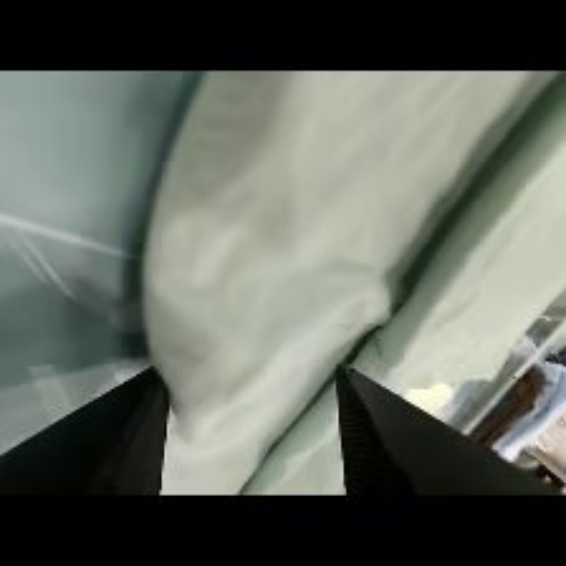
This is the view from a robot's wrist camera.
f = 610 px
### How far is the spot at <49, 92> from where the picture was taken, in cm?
9.8

